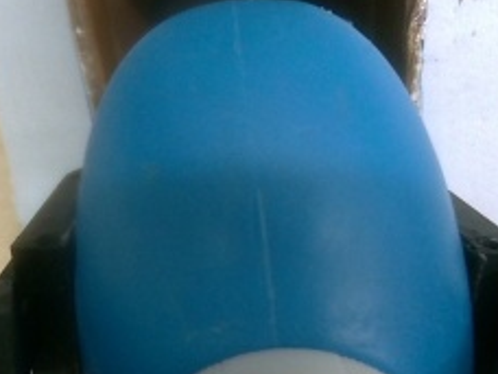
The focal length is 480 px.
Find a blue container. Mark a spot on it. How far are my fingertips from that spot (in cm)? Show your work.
Where the fingertips would meet: pixel (239, 213), depth ≈ 11.4 cm
Blue container: pixel (267, 239), depth ≈ 6.6 cm
Ahead = object depth − fingertip depth = 6.6 − 11.4 = -4.8 cm
Right of the fingertips ≈ 0.0 cm
Down from the fingertips ≈ 0.0 cm
Distance = √(ahead² + right² + down²) = √((-4.8)² + 0.0² + 0.0²) = 4.8 cm
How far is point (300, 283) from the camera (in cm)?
6.3
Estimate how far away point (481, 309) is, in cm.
7.7
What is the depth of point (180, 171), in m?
0.071
